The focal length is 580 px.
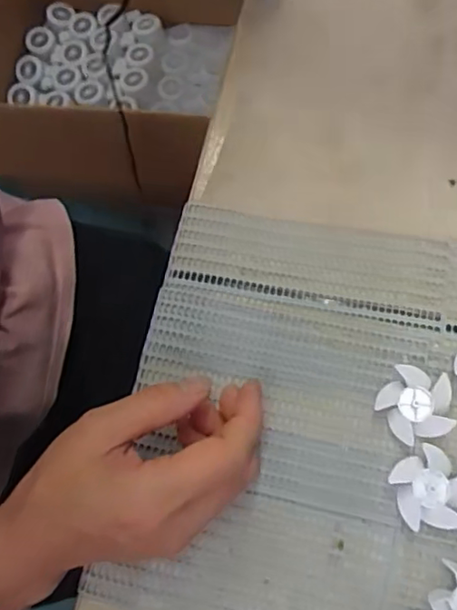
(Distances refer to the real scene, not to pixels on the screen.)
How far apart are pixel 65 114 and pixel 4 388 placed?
0.58m

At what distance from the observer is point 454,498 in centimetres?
29.0

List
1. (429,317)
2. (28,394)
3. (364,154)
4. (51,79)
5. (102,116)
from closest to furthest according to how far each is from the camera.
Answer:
(429,317) → (364,154) → (28,394) → (102,116) → (51,79)

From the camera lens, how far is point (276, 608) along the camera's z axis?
30.2cm

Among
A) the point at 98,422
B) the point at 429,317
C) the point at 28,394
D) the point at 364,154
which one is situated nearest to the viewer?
the point at 98,422

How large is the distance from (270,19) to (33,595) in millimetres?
368

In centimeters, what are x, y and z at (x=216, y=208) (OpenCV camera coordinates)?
(-0.7, -6.0, 36.0)

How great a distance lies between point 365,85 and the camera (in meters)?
0.38

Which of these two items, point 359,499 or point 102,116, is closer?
point 359,499

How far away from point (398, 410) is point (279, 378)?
0.219 feet

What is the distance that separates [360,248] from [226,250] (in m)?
0.08

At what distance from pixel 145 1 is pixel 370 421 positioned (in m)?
1.03

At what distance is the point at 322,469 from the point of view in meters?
0.31

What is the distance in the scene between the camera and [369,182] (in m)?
0.36

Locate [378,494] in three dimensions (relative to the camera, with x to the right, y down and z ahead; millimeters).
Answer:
(78, 98, 306)

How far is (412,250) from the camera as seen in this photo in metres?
0.34

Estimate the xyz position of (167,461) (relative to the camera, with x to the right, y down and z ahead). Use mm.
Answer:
(-26, 68, 263)

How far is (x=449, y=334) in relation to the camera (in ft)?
1.05

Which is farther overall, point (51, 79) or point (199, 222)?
point (51, 79)

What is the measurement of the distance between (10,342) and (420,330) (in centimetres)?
28.7

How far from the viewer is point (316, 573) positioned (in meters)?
0.30

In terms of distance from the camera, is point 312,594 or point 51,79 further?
point 51,79

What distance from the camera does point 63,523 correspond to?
0.26 metres
